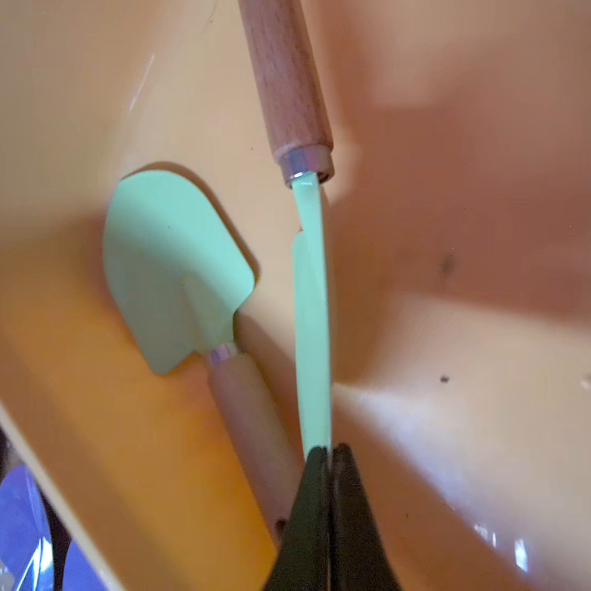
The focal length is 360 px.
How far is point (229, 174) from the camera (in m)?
0.17
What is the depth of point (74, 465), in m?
0.13
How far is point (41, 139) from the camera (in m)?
0.16
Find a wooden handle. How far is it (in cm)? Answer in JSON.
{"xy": [272, 466], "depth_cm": 13.8}
